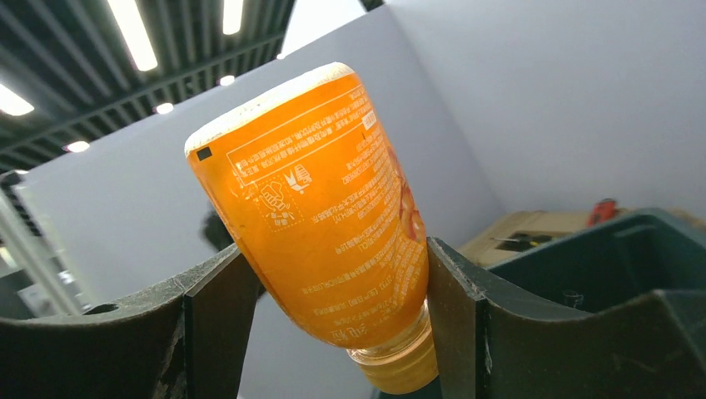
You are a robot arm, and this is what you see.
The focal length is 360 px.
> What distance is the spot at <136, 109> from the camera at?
Depth: 324.4cm.
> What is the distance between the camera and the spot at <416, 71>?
Its depth is about 100.9cm.
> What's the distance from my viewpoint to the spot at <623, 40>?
Approximately 56.7cm.
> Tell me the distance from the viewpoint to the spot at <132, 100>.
Roughly 310.1cm.
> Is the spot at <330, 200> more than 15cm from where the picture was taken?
no
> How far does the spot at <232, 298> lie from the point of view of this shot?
I'd say 10.8cm.
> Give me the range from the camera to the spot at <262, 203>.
Close to 10.3cm.
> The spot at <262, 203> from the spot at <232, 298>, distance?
Just about 3.1cm.
